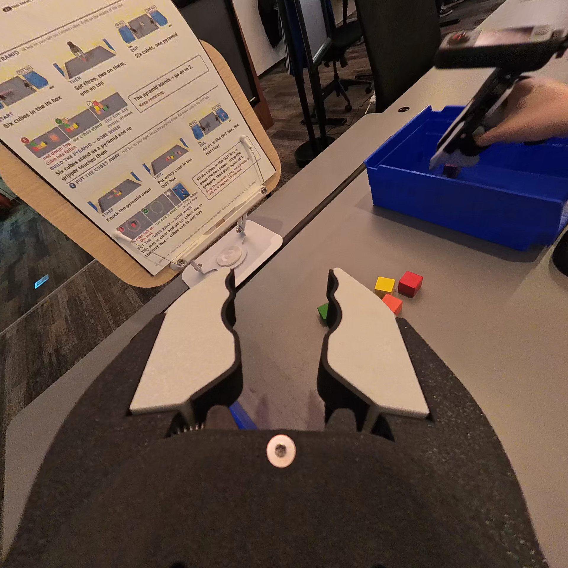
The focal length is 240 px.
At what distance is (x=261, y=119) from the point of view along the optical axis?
2.75 metres

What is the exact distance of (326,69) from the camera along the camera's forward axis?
3361 mm

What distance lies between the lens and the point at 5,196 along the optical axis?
482.4 cm

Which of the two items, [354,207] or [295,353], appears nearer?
[295,353]

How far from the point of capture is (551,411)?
253mm

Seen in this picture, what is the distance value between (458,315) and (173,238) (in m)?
0.44

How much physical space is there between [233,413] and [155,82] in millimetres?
444

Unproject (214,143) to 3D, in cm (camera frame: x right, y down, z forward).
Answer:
(-11.2, -22.4, 38.2)

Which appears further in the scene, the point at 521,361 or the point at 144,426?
the point at 521,361

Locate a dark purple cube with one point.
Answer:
[451, 170]

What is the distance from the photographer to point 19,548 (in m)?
0.04

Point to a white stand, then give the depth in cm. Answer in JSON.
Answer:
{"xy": [245, 245], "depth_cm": 56.6}

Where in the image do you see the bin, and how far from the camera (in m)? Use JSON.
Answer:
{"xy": [461, 209], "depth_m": 0.377}

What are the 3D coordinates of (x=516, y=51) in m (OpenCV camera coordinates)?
(0.270, -0.270, 0.278)

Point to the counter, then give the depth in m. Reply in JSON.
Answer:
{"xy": [461, 353], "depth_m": 0.309}

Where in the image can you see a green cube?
[322, 311]

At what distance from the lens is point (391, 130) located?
67.5 centimetres

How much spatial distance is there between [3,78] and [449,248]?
62.9 centimetres

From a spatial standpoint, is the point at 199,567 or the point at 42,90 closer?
the point at 199,567

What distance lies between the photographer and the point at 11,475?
404 millimetres

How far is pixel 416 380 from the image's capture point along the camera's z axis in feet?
0.23

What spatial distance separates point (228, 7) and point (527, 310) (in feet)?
3.53

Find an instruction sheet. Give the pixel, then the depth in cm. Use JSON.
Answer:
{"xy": [129, 123], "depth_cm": 32.1}
